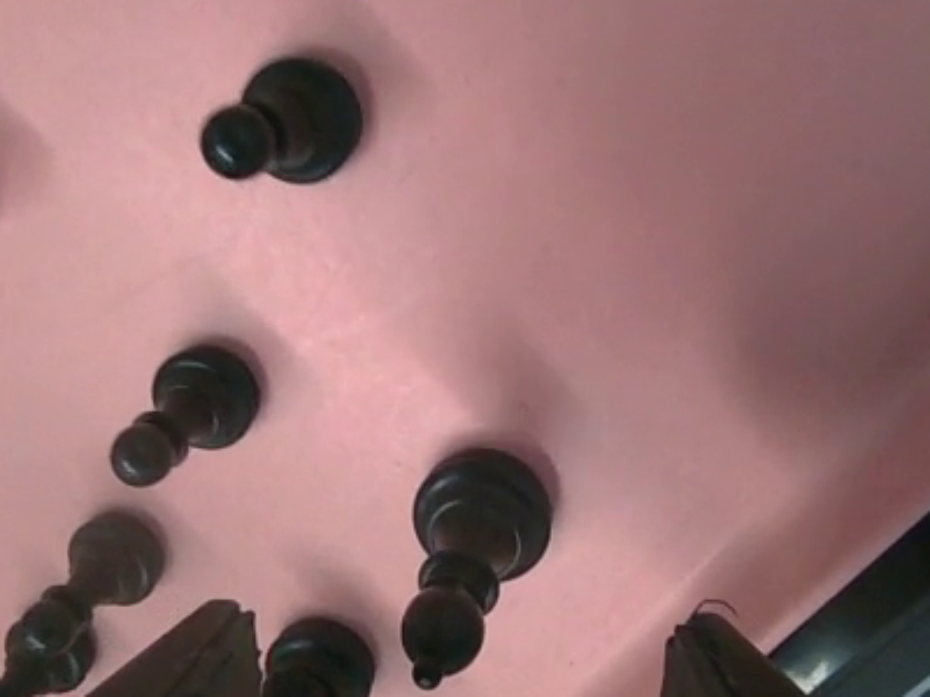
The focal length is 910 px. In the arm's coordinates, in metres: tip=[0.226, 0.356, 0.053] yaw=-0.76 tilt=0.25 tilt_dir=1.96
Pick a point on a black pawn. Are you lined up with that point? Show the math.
Black pawn: pixel (208, 396)
Going straight down, the gripper lands at: (507, 553)
Error right in the image ≈ -0.045 m
Error up in the image ≈ 0.012 m
Image right, in the arm's axes = (cos(yaw), sin(yaw)) = (cos(-0.76), sin(-0.76)) = (0.725, -0.689)
Image up, in the arm's axes = (-sin(yaw), cos(yaw)) = (0.689, 0.725)
Move = error right · image right + error up · image up = -0.045 · (0.725, -0.689) + 0.012 · (0.689, 0.725) = (-0.024, 0.040) m
New position = tip + move = (0.226, 0.356) + (-0.024, 0.040) = (0.202, 0.396) m
Length of the move = √((-0.024)² + 0.040²) = 0.047 m
Lined up (within 0.02 m)? 0.047 ≥ 0.02, so no
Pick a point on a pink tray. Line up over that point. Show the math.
Pink tray: pixel (780, 156)
Going straight down, the gripper lands at: (507, 553)
Error right in the image ≈ 0.028 m
Error up in the image ≈ 0.047 m
Image right, in the arm's axes = (cos(yaw), sin(yaw)) = (cos(-0.76), sin(-0.76)) = (0.725, -0.689)
Image up, in the arm's axes = (-sin(yaw), cos(yaw)) = (0.689, 0.725)
Move = error right · image right + error up · image up = 0.028 · (0.725, -0.689) + 0.047 · (0.689, 0.725) = (0.053, 0.015) m
New position = tip + move = (0.226, 0.356) + (0.053, 0.015) = (0.279, 0.371) m
Length of the move = √(0.053² + 0.015²) = 0.055 m
Lined up already (within 0.02 m)? 0.055 ≥ 0.02, so no
